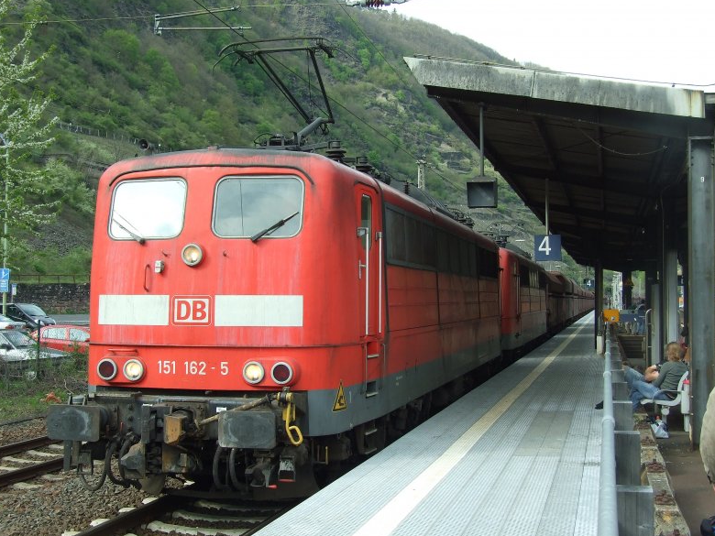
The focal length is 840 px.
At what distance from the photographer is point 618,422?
751 centimetres

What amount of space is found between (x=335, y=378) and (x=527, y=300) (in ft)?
60.6

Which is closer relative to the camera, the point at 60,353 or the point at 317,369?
the point at 317,369

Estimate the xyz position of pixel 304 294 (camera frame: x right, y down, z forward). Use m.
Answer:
(-0.46, 0.23, 7.28)

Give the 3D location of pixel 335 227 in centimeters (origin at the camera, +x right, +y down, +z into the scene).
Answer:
(-19, -36, 753)

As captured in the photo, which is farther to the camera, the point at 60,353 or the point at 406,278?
the point at 60,353

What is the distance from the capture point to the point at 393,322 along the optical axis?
888 centimetres

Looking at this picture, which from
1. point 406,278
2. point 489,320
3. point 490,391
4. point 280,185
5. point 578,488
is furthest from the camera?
point 489,320

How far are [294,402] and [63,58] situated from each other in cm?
7853

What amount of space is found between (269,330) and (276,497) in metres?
1.65

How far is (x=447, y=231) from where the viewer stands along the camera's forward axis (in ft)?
39.9

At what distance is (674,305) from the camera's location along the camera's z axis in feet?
67.7

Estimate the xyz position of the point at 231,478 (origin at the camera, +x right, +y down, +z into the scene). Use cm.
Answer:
(-105, 176, 700)

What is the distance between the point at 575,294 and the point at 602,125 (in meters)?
46.3

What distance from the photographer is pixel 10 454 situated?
36.1 feet

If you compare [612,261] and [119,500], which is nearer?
[119,500]

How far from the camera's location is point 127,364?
7561 mm

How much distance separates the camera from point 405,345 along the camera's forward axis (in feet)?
30.9

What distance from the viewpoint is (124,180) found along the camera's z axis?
318 inches

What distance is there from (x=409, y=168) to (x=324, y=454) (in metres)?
65.1

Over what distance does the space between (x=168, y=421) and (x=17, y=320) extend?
1144 inches

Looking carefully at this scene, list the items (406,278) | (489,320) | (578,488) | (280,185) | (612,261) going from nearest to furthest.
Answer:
(578,488)
(280,185)
(406,278)
(489,320)
(612,261)

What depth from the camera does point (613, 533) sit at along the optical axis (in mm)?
2948
